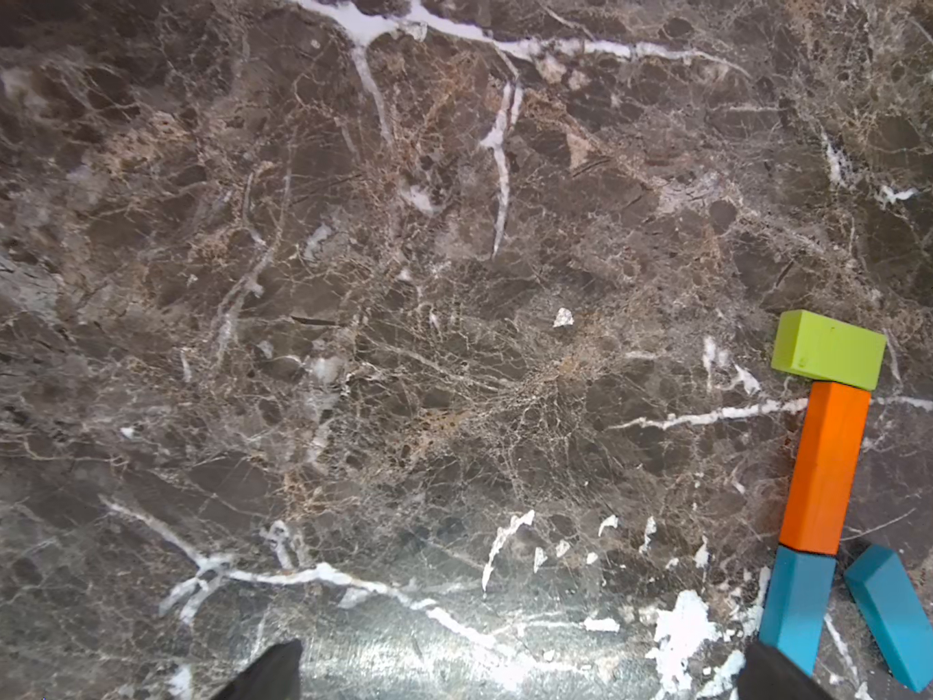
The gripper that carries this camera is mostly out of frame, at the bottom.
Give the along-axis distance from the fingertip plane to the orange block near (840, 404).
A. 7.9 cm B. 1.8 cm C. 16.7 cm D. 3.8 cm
C
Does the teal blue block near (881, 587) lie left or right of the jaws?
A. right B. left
A
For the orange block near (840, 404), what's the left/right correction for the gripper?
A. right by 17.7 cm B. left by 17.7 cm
A
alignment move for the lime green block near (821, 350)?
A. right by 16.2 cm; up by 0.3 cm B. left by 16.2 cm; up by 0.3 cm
A
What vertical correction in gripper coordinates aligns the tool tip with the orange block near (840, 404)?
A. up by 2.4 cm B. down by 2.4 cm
B
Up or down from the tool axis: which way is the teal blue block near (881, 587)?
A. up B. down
B
